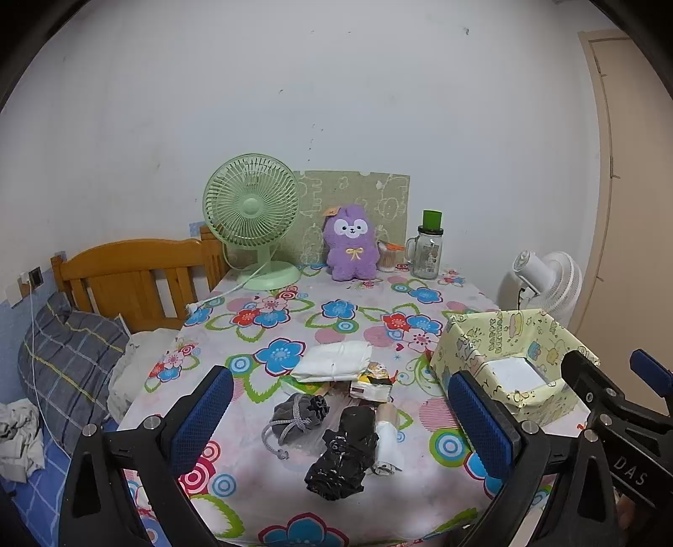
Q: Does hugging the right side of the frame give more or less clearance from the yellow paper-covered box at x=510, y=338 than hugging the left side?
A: less
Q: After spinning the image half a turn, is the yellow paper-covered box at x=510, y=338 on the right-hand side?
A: no
